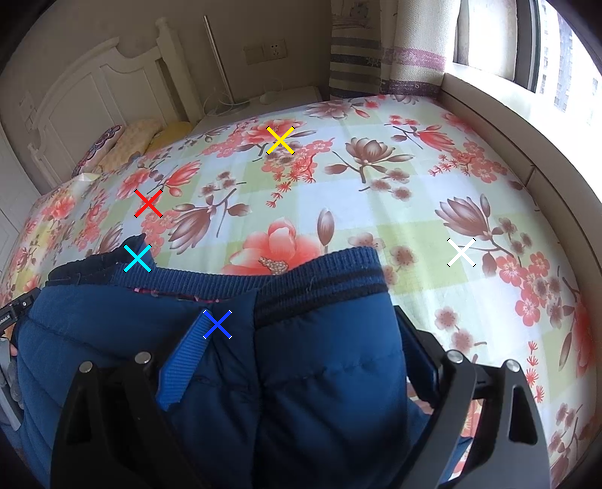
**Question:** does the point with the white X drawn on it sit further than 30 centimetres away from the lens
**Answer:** Nope

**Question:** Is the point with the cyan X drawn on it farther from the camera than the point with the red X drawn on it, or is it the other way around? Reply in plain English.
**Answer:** The point with the red X drawn on it is farther.

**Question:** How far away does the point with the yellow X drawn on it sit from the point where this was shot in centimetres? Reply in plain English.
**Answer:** Somewhere near 25.8 centimetres.

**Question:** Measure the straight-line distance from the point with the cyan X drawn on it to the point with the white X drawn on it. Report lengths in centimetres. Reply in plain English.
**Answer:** Estimated: 24.1 centimetres.

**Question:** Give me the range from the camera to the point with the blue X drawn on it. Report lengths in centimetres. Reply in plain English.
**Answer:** It's roughly 11.0 centimetres from the lens.

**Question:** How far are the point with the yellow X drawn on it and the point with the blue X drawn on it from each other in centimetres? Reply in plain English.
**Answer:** Looks like 22.5 centimetres.

